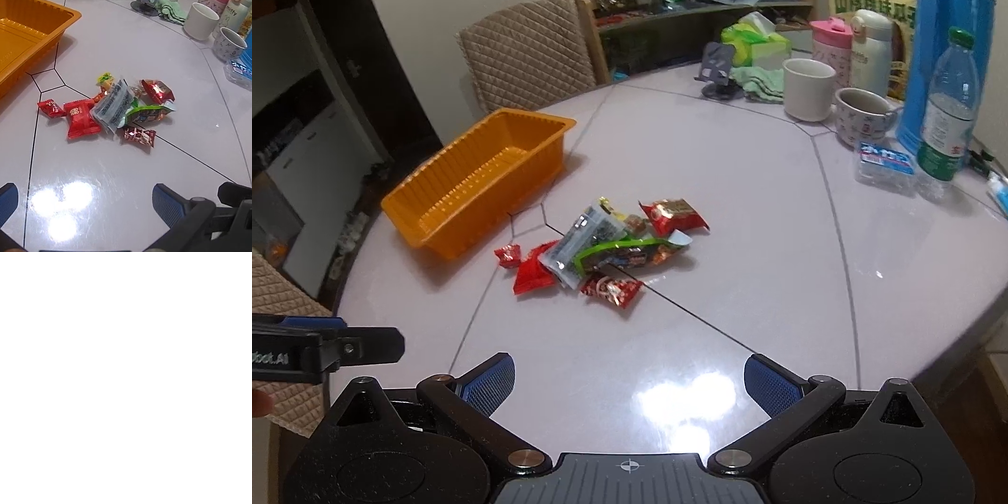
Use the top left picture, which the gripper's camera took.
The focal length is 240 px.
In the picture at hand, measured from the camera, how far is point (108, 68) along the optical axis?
1.472 ft

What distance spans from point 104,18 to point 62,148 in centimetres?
38.6

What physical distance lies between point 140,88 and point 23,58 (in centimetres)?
21.8

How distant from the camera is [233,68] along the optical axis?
54.8cm

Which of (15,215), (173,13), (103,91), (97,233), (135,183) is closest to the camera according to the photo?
(15,215)

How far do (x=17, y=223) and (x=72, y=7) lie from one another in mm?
524

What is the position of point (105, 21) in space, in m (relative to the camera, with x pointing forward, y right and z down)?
(0.551, -0.044, -0.261)

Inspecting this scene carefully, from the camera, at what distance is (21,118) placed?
0.333 meters

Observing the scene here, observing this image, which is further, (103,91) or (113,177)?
(103,91)

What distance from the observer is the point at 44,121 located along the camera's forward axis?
0.342 metres

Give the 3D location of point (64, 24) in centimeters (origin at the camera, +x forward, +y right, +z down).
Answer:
(38.6, -10.3, -18.2)

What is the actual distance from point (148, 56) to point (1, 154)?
1.211 feet

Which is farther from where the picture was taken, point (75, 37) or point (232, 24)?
point (232, 24)

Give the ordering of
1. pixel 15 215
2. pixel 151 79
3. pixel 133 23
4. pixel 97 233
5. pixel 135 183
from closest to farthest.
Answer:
pixel 15 215 → pixel 97 233 → pixel 135 183 → pixel 151 79 → pixel 133 23

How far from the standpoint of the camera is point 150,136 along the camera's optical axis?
0.365m

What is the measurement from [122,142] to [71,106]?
95 mm

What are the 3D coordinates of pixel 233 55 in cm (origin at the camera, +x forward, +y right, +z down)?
(57.5, 29.5, -18.6)

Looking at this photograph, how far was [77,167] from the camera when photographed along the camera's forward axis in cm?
31.7

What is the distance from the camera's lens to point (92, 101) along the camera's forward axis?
369 millimetres

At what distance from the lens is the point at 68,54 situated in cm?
44.1

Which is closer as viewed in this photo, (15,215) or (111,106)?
(15,215)

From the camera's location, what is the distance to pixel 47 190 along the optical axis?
0.940ft

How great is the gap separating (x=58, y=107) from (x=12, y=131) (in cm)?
7.6
